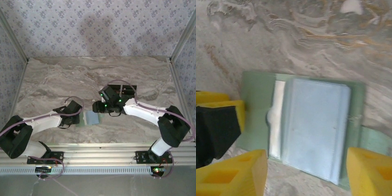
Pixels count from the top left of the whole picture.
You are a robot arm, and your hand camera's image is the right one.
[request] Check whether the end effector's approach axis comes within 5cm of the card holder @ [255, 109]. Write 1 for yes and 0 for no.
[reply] 0
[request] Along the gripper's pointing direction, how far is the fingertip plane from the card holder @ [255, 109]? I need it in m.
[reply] 0.132m from the fingertips.
